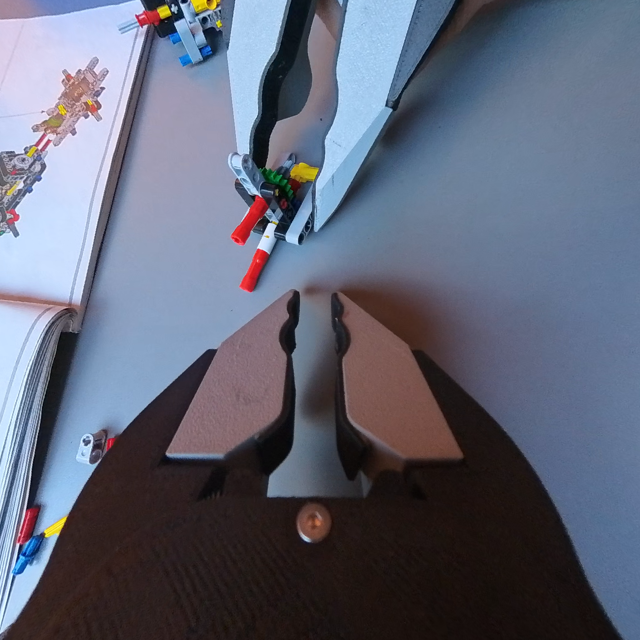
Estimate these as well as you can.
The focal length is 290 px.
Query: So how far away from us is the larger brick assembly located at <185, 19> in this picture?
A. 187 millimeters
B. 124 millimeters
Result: A.
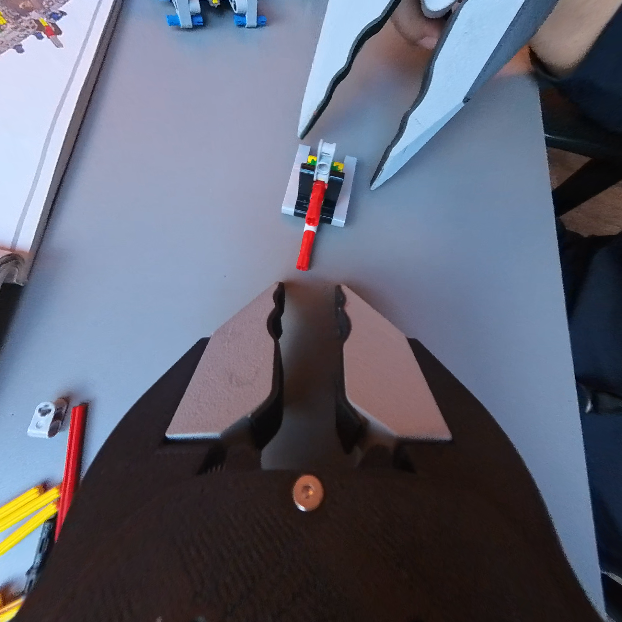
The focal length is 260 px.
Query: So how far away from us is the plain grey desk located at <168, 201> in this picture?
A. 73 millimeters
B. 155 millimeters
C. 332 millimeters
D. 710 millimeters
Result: B.
